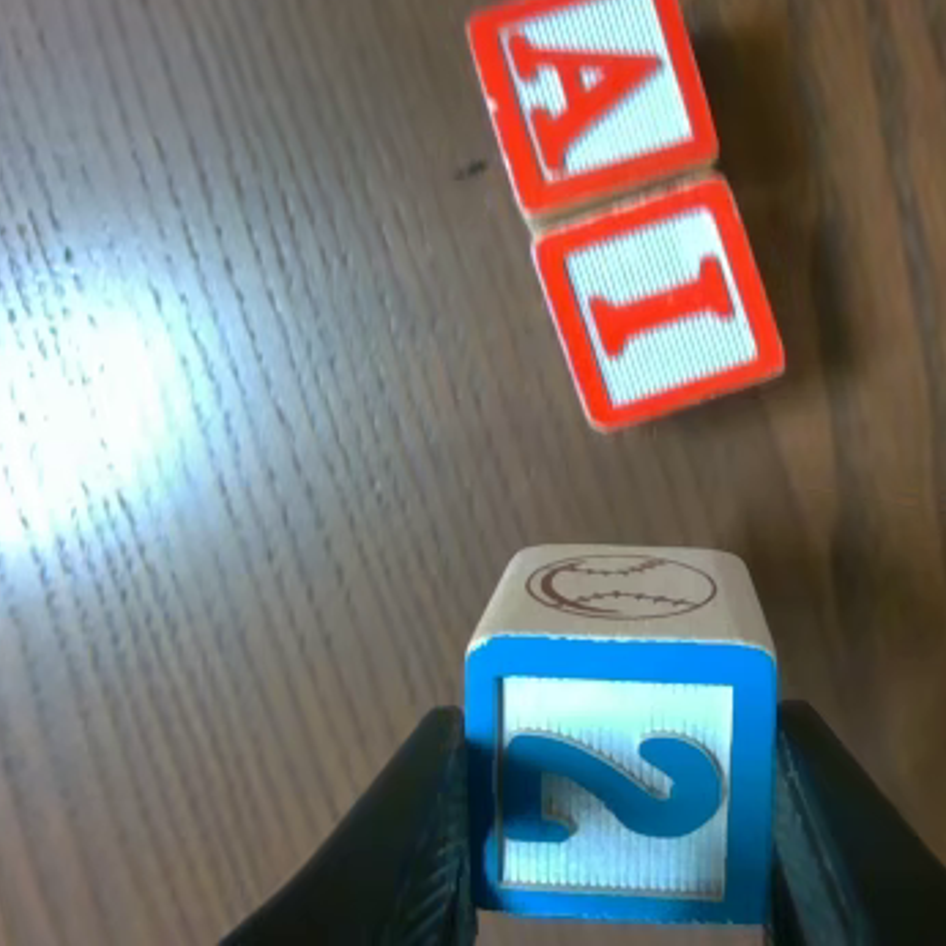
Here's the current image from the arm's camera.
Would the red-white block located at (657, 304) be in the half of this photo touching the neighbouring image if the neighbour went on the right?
Yes

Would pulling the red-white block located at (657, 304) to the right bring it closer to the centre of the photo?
No

